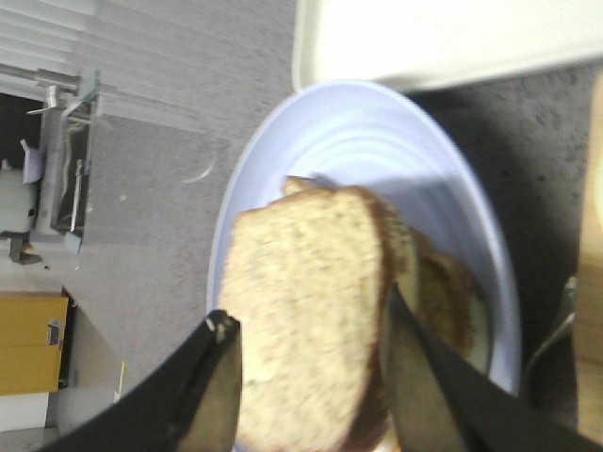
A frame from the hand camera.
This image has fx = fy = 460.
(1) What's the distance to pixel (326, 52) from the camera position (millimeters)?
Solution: 273 mm, roughly.
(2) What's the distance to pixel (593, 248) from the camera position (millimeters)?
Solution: 136 mm, roughly.
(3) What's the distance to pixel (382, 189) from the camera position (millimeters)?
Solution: 226 mm, roughly.
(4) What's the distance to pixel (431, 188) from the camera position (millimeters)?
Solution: 202 mm, roughly.
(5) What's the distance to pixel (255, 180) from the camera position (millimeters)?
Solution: 293 mm, roughly.
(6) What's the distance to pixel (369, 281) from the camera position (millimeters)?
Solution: 150 mm, roughly.
